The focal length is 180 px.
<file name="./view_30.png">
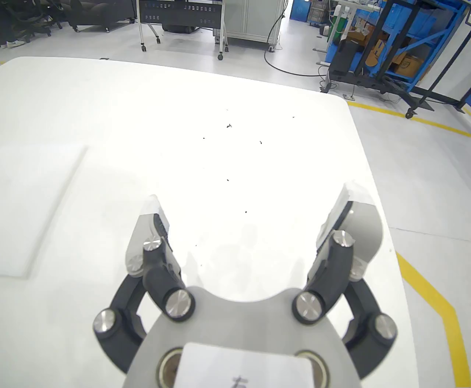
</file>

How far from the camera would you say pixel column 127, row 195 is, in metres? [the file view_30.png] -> 0.233
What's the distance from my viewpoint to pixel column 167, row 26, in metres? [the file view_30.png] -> 2.445
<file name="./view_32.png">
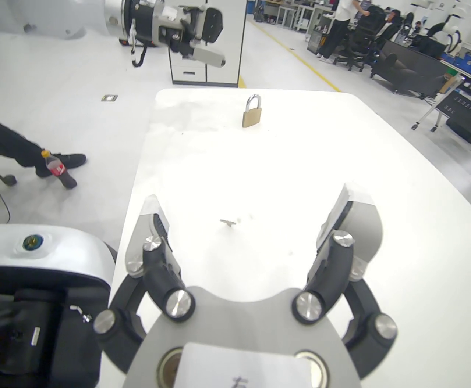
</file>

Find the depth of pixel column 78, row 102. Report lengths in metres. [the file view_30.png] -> 0.330
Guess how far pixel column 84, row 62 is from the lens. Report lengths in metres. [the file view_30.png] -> 0.420
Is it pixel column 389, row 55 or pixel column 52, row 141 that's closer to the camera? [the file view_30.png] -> pixel column 52, row 141
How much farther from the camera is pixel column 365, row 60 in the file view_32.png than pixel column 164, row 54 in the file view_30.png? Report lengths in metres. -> 1.168
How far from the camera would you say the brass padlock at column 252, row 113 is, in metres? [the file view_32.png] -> 0.359
